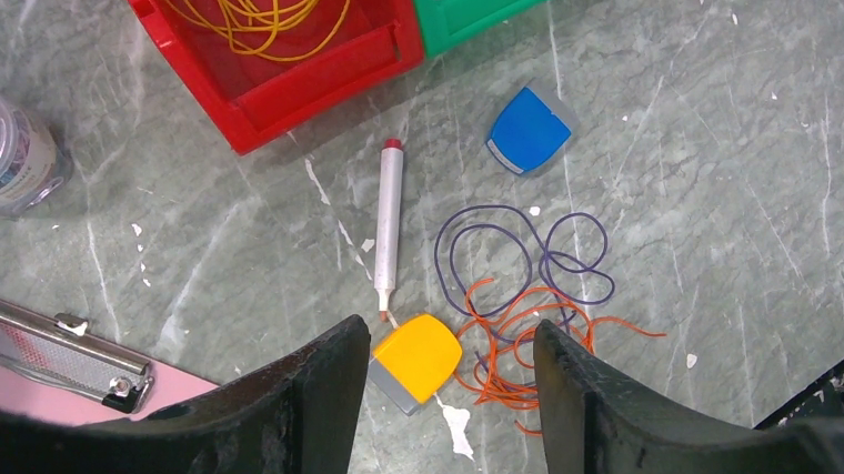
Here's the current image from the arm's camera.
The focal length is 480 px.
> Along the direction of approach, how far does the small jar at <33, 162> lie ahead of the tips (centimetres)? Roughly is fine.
10 cm.
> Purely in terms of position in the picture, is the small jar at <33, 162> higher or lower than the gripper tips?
Higher.
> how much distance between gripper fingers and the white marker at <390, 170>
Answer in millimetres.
169 mm.
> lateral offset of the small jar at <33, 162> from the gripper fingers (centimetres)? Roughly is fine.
Left 21 cm.
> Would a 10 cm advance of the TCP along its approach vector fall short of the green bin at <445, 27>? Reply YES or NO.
YES.
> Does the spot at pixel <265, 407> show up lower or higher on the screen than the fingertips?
Lower.
